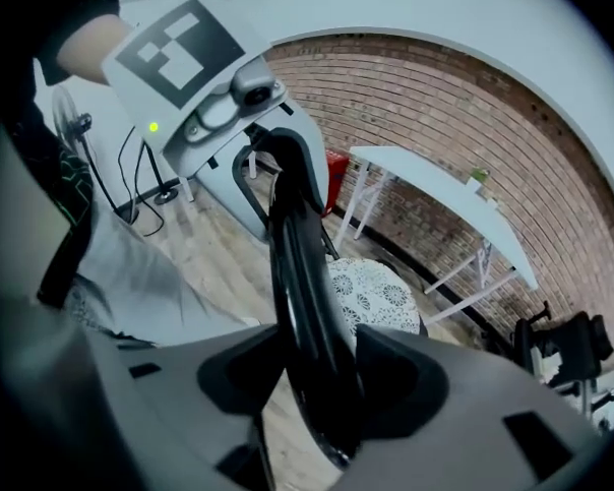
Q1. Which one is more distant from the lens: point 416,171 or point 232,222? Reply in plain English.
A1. Point 232,222 is farther.

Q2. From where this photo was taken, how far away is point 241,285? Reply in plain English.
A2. That's 88.3 centimeters.

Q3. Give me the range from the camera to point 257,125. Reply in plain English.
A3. Roughly 10.0 centimeters from the viewpoint.

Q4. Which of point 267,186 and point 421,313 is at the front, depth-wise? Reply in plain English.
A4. Point 421,313, by the look of it.

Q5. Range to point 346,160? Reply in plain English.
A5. The camera is 106.4 centimeters from point 346,160.

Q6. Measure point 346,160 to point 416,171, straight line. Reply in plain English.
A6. I'd say 71.9 centimeters.

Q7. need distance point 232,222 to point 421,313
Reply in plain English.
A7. Just about 164.1 centimeters.

